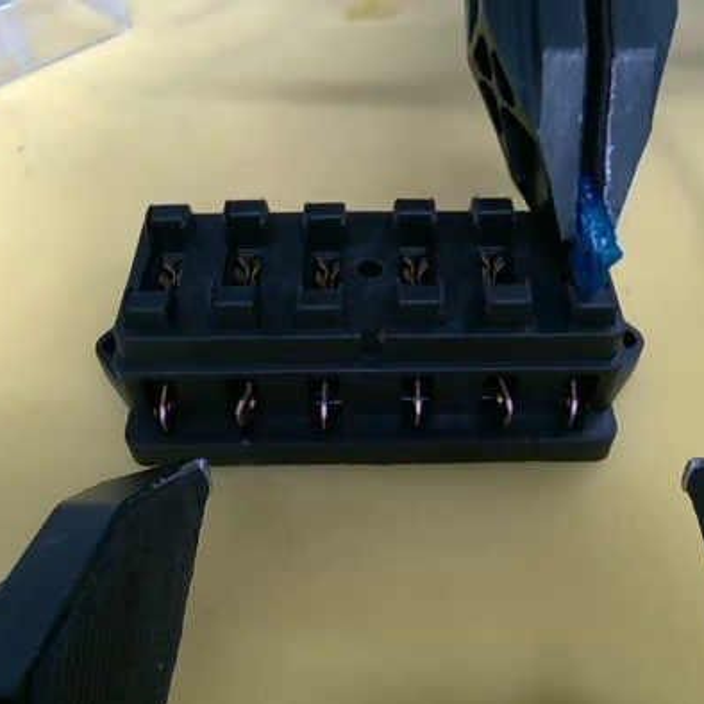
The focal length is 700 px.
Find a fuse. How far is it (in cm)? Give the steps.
Pixel: (594, 231)
Endpoints: (592, 292), (603, 195)
Size in pixels = sqrt((603 - 592)^2 + (292 - 195)^2) = 98 px
Real size: about 1.8 cm
Distance from the camera = focal length * real size / size in pixels = 700 * 1.8 / 98 = 12.9 cm
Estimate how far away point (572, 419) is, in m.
0.133
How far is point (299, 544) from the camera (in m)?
0.130
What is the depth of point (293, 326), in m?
0.124
